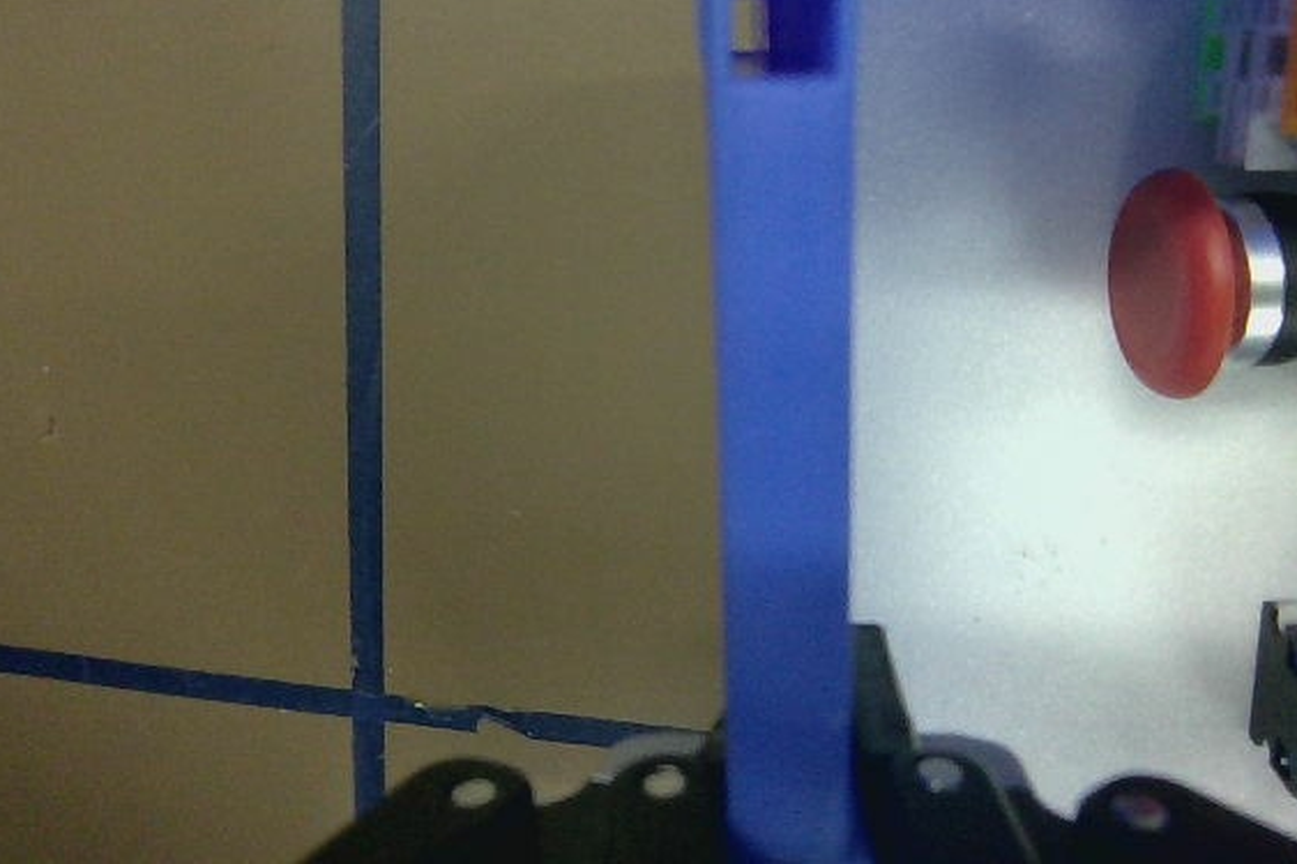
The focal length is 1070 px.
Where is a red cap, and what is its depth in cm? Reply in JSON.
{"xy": [1176, 259], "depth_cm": 24.8}
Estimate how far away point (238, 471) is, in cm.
31.8
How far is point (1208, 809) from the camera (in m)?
0.106
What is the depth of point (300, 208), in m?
0.297
